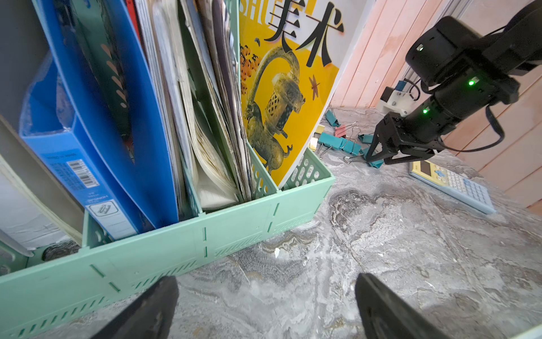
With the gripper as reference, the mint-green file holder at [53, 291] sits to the left.
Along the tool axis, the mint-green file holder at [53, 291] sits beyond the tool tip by 0.022 m.
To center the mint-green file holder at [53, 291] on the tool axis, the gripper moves 0.151 m left and 0.042 m down.
